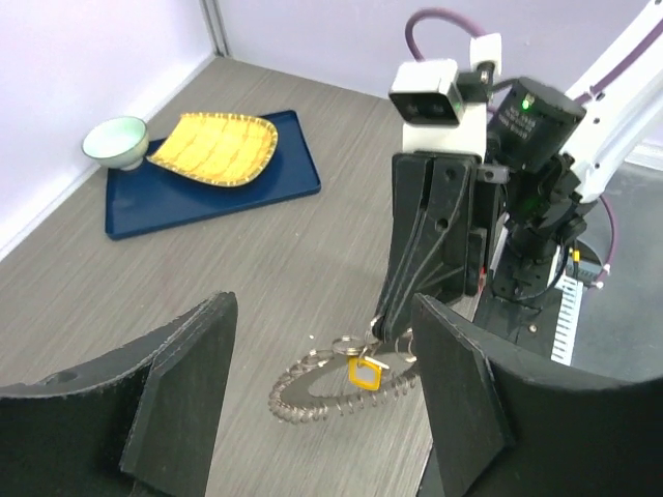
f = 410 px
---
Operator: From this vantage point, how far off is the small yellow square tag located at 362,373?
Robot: 0.265 m
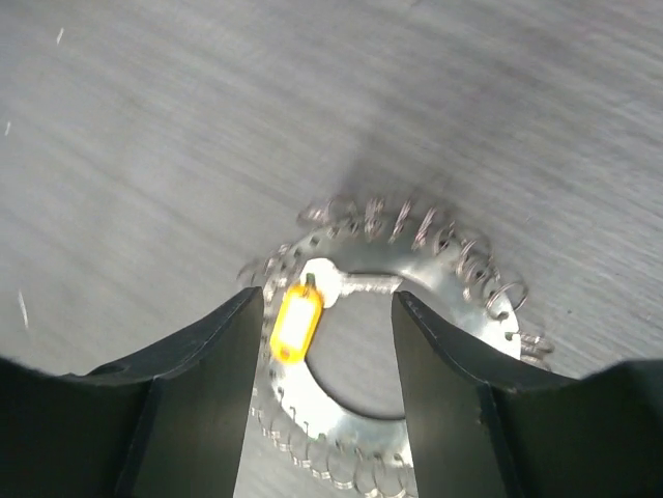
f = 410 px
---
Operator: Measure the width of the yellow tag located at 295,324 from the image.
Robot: 0.022 m
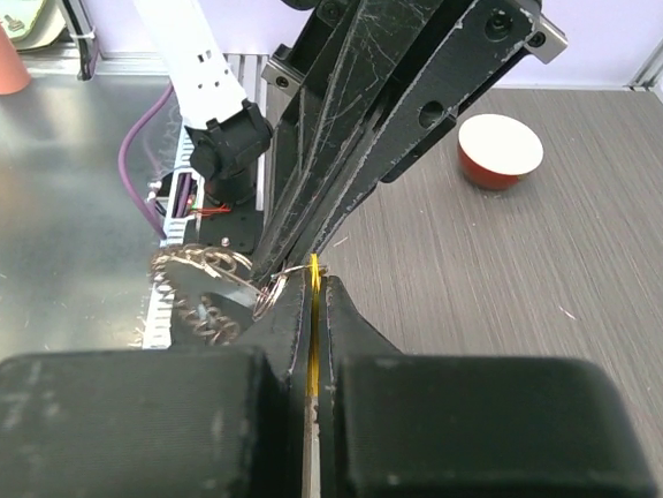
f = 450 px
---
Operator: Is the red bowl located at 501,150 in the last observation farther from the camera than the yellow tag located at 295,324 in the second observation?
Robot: Yes
